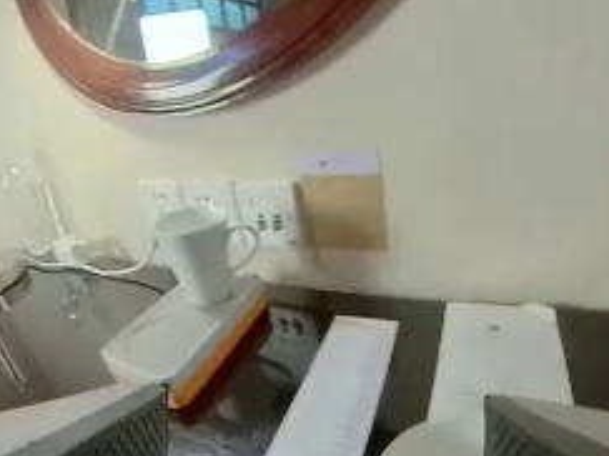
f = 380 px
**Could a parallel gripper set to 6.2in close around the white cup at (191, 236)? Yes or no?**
Yes

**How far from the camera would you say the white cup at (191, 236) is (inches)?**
14.2in

